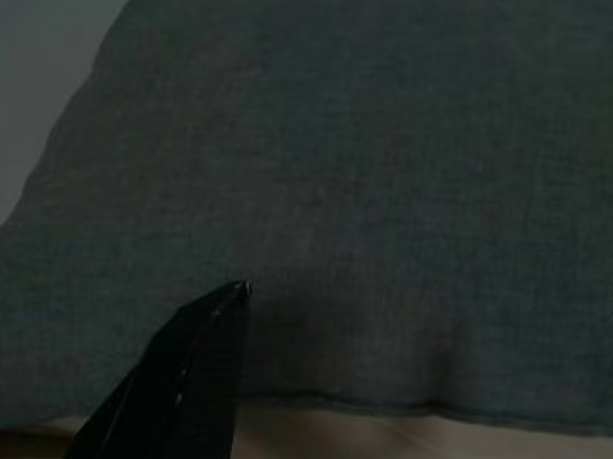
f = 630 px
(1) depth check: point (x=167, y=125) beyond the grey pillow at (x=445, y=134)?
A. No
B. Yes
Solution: B
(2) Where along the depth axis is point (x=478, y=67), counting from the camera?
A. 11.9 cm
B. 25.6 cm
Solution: B
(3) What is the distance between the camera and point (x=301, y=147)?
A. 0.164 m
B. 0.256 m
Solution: B
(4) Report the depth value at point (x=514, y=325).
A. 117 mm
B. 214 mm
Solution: B
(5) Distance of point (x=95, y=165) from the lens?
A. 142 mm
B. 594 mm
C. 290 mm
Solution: C
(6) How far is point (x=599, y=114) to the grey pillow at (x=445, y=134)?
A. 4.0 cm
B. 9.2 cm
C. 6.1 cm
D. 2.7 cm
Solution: C
